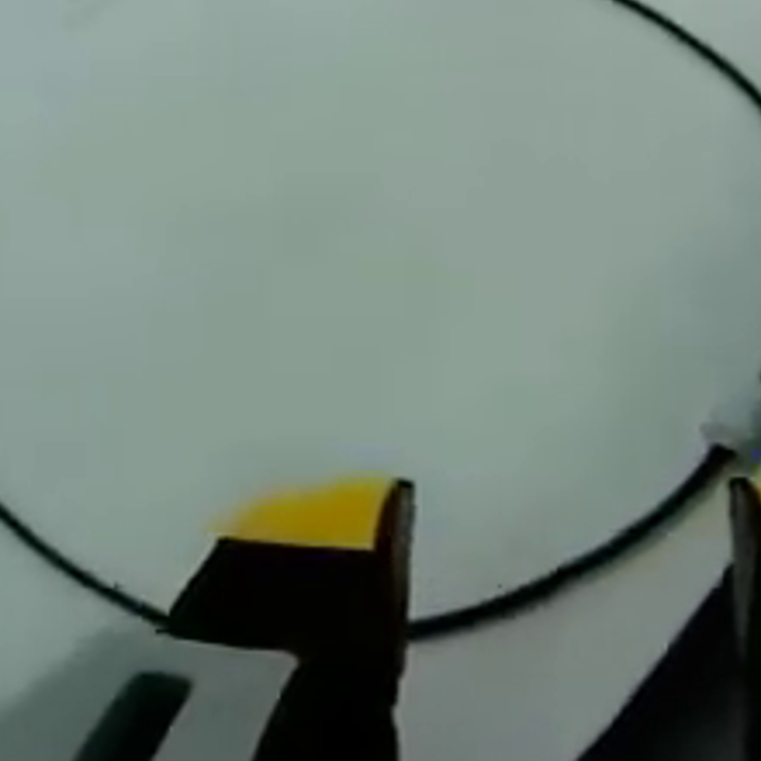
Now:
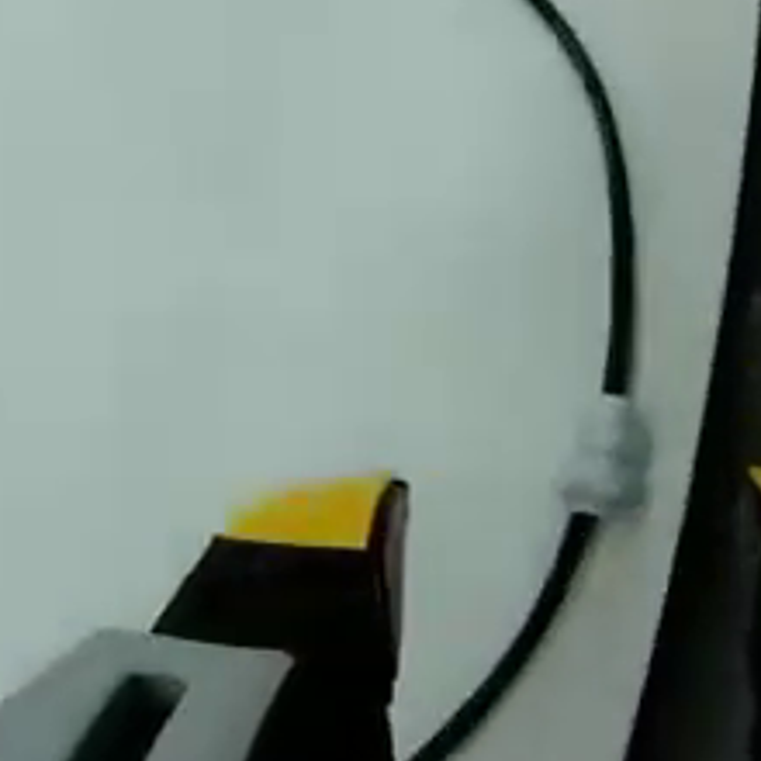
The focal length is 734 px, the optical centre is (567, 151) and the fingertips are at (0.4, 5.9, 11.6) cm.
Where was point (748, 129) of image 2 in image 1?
out of view
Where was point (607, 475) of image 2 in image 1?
[747, 426]
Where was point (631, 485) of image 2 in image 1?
out of view
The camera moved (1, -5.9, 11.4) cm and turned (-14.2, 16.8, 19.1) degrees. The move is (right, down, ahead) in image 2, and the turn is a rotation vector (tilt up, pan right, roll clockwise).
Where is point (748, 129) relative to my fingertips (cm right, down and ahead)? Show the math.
In image 1: out of view, so can't triangulate
Depth ≈ 26.7 cm
Right of the camera = (x − centre x) × depth ÷ focal length = (748 − 567) × 26.7 ÷ 734 = 6.6 cm
Down from the camera = (y − centre y) × depth ÷ focal length = (129 − 151) × 26.7 ÷ 734 = -0.8 cm
From the fingertips = (right, down, depth) − fingertips = (6.6, -0.8, 26.7) − (0.4, 5.9, 11.6) = (6.2, -6.7, 15.1) cm
If I closed now, would that point be between the fingertips? no
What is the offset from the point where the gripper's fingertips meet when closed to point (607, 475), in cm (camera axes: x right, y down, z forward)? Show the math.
In image 1: (747, 426)
Lens distortion: noticeable, but triangulation still works here
With the camera's turn undone = (747, 426) rotated by (14.2, -16.8, -19.1) degrees = (571, 196)
Parallax in y = 196 − 475 = -279 px
Pixels from centre = 196 − 151 = 45 px
Depth = (focal length × move down − pixels from centre × move ahead) ÷ parallax = (734 × (-5.9) − 45 × 11.4) ÷ (-279) = (-4330.6 − 513) ÷ (-279) = -4843.6 ÷ (-279) = 17.4 cm
Right of the camera ≈ 1.0 cm
Down from the camera ≈ 8.2 cm
From the fingertips = (right, down, depth) − fingertips = (1.0, 8.2, 17.4) − (0.4, 5.9, 11.6) = (0.6, 2.3, 5.8) cm
If I closed now, would that point be between the fingertips? no
